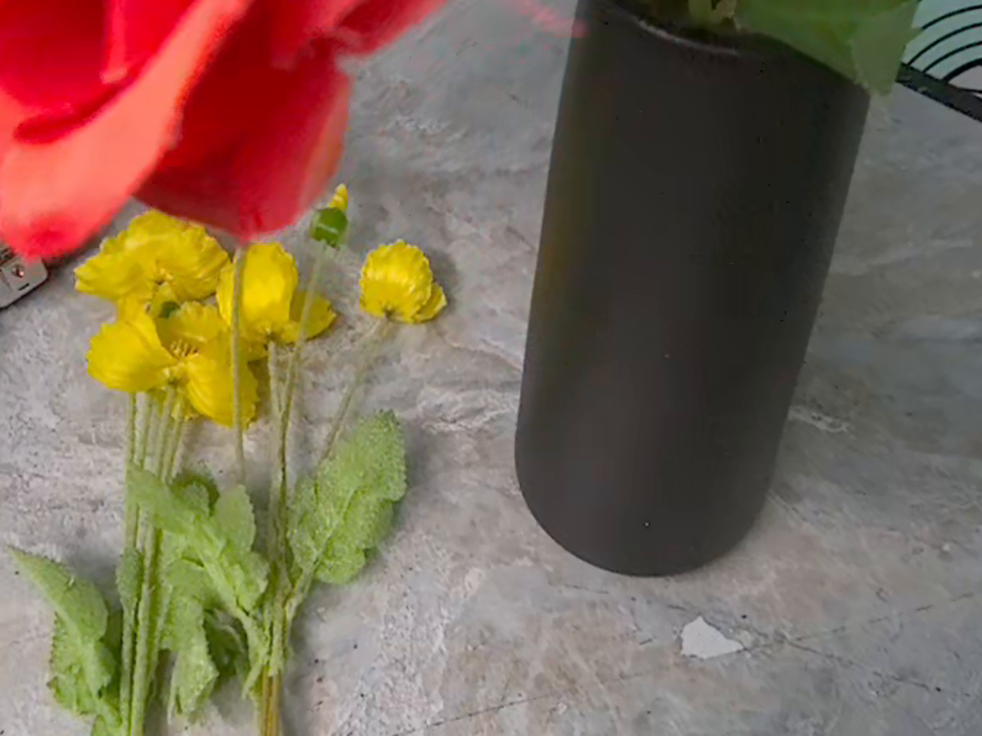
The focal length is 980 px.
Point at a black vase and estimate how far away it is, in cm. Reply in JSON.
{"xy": [708, 133], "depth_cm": 23.9}
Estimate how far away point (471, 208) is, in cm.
50.9
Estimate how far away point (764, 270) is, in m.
0.270
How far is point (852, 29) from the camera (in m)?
0.212
